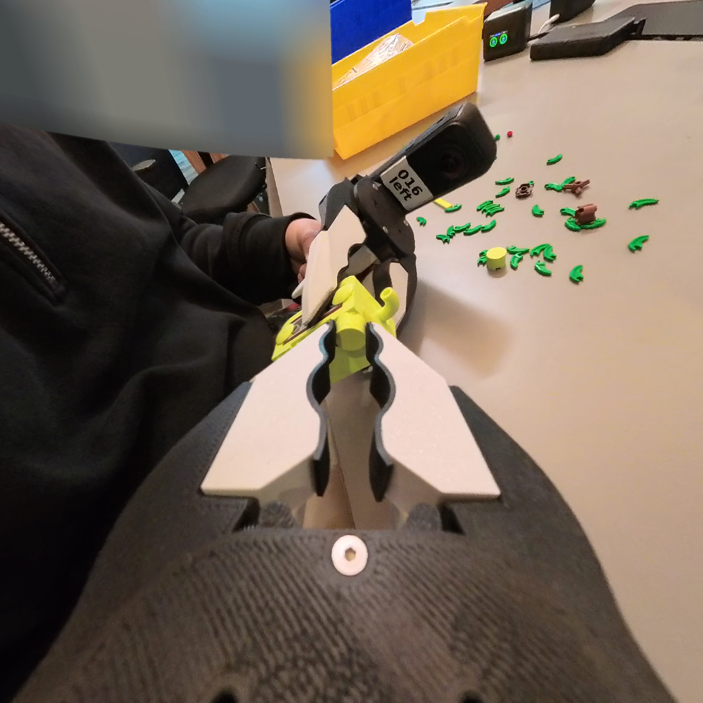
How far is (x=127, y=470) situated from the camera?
17.3 centimetres

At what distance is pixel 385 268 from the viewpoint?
0.729 feet

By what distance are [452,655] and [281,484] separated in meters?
0.040

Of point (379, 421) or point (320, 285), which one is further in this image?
point (320, 285)

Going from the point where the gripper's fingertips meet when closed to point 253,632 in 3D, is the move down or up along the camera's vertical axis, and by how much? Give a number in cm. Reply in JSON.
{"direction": "down", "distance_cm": 5.4}

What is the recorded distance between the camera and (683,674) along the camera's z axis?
0.375ft

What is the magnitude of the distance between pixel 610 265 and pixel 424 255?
0.507 ft

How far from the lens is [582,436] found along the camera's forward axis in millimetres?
172

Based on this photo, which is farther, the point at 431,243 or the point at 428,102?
the point at 428,102

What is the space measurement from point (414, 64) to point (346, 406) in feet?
1.848

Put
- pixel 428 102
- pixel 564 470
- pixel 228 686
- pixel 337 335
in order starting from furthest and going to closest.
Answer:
pixel 428 102
pixel 564 470
pixel 337 335
pixel 228 686

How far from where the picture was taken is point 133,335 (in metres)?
0.221

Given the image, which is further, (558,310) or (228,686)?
(558,310)

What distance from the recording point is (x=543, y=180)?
32.0 cm

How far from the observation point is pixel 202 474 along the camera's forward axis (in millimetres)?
67

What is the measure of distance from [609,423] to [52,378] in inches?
12.41

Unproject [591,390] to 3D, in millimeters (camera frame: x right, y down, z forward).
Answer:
(149, 25, 184)

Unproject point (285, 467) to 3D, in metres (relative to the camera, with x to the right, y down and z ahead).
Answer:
(-0.015, 0.027, 0.068)

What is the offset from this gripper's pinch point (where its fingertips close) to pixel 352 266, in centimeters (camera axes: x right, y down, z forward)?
(0.1, -5.7, 9.5)

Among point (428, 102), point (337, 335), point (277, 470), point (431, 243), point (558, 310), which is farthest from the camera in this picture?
point (428, 102)

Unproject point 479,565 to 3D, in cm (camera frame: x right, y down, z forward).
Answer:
(2.1, 3.5, 4.9)

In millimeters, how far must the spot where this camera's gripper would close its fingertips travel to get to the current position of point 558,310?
173

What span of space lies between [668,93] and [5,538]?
2.150ft

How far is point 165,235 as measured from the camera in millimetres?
296

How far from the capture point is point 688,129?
28.8cm

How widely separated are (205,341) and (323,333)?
6.97 inches

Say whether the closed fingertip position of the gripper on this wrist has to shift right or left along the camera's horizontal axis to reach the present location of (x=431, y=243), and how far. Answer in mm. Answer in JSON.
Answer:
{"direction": "right", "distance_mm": 87}
